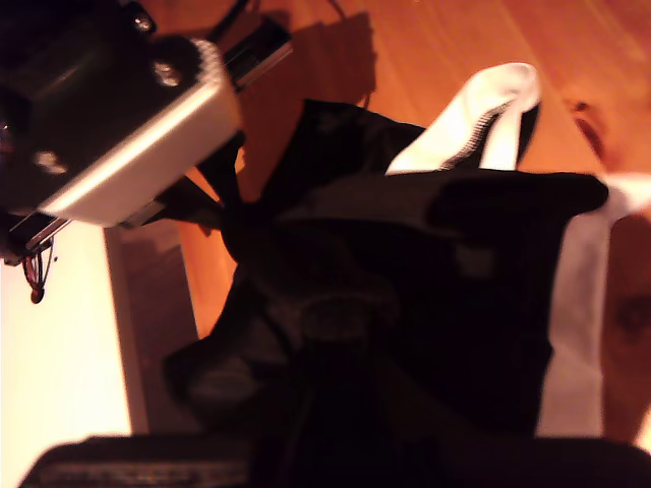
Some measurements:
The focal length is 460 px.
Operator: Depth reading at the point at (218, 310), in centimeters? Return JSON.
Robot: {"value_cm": 38.0}
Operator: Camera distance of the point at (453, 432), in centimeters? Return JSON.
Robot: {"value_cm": 8.0}
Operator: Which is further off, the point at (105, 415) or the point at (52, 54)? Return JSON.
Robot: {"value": "point at (105, 415)"}
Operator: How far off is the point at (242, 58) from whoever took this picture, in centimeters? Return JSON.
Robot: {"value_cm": 23.2}
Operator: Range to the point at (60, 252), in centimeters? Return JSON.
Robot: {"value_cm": 45.7}
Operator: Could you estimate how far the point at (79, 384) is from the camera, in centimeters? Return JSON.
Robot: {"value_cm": 41.2}
